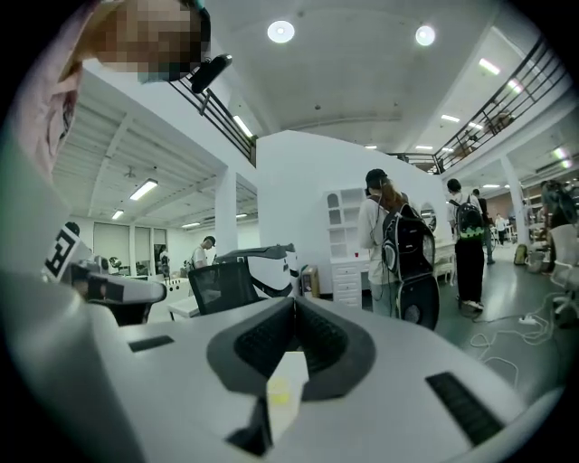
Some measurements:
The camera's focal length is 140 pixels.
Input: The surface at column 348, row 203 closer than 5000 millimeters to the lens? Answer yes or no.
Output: yes
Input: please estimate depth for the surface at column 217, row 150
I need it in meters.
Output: I'd say 1.648 meters.
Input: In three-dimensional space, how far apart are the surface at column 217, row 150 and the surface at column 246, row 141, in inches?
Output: 54.2 inches or so.
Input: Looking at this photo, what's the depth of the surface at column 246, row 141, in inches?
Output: It's 106.6 inches away.
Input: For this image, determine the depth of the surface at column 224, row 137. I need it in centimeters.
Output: It's about 183.2 centimeters away.
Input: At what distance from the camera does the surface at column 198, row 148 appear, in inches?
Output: 54.6 inches.
